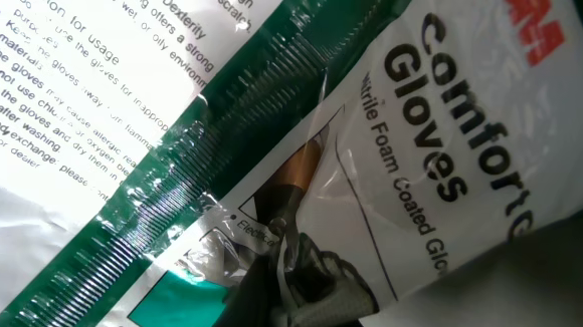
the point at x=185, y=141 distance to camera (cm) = 8.1
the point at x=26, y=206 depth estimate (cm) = 8.3
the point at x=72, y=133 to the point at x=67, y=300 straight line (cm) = 4.8
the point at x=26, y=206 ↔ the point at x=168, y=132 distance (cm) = 4.3
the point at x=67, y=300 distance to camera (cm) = 8.9
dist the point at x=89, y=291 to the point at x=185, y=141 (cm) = 5.2
